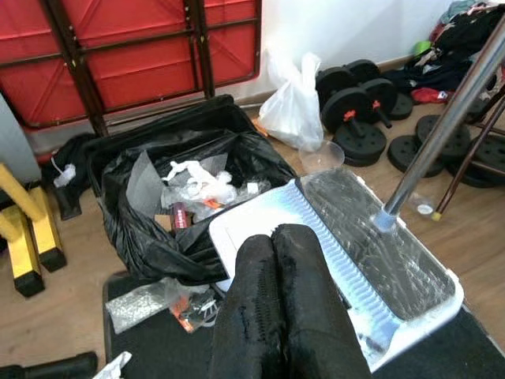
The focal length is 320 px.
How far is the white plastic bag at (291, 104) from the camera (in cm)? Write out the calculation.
Actual size ≈ 31.8 cm
Edge pixels: (291, 61), (291, 145)
Size in pixels = 145 - 61 = 84 px
Distance from the camera = focal length · actual size / size in pixels = 320 · 31.8 / 84 = 121.1 cm
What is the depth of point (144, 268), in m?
0.72
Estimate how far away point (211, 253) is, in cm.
80.4
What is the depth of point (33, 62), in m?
0.92
